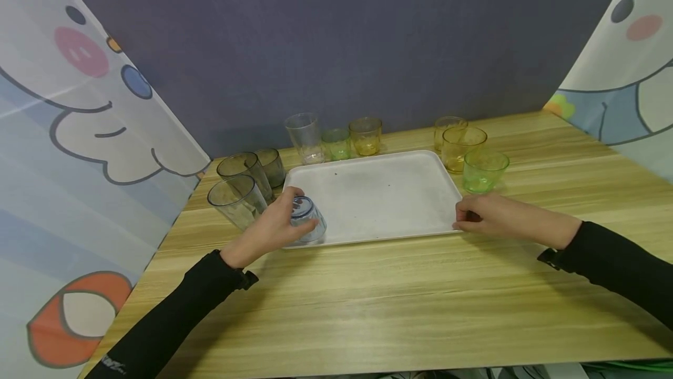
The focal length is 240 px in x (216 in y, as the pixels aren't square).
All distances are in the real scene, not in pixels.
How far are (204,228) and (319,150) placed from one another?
34.2cm

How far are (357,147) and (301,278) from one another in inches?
15.15

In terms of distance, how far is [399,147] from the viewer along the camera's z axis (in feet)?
2.116

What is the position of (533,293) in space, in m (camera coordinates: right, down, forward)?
(0.272, 0.161, 0.330)

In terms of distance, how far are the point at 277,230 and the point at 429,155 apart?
1.361 ft

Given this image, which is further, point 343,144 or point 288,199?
point 343,144

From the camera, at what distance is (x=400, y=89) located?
595 millimetres

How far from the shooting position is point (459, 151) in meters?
0.518

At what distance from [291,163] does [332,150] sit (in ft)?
0.431

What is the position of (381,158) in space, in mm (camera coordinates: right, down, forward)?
(109, -86, 603)

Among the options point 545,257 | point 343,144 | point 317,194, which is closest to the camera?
point 545,257

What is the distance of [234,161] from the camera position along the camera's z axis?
0.515 m

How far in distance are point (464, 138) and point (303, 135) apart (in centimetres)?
37.9

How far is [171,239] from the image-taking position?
1.717 feet

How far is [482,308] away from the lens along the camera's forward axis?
0.326 meters

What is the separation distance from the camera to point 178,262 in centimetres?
47.7

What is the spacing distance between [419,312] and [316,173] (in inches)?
15.78

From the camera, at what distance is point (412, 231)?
1.435 feet

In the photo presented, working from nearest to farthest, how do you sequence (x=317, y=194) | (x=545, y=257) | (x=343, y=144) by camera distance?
(x=545, y=257) → (x=317, y=194) → (x=343, y=144)

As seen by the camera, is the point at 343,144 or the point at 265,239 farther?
the point at 343,144

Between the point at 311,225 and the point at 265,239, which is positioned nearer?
the point at 265,239

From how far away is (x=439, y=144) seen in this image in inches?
23.09

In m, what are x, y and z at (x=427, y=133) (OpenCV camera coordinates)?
(0.250, -0.176, 0.670)
